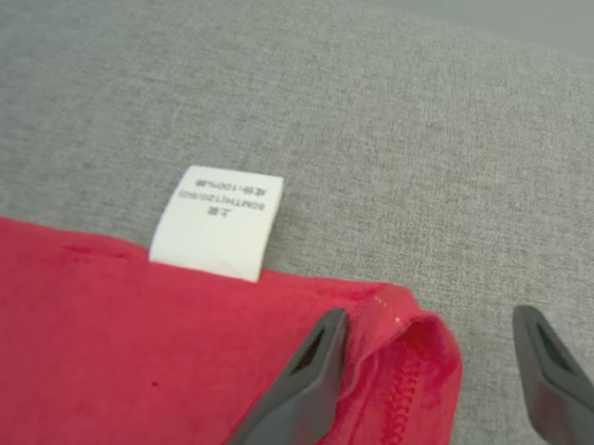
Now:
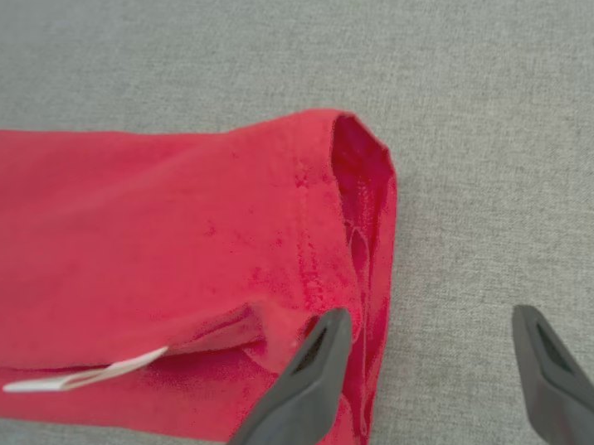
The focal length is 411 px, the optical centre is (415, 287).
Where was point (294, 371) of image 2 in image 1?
on the gripper
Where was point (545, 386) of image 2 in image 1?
on the gripper
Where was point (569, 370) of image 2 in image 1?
on the gripper
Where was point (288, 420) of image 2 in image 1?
on the gripper
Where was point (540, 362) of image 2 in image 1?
on the gripper
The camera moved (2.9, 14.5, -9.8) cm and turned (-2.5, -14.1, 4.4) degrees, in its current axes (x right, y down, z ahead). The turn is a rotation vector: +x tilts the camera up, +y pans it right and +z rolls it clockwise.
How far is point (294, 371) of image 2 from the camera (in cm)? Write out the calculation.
In image 1: it moves with the camera, so can't triangulate
Depth ≈ 8.5 cm
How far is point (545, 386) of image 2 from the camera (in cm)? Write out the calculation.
In image 1: it moves with the camera, so can't triangulate
Depth ≈ 8.3 cm
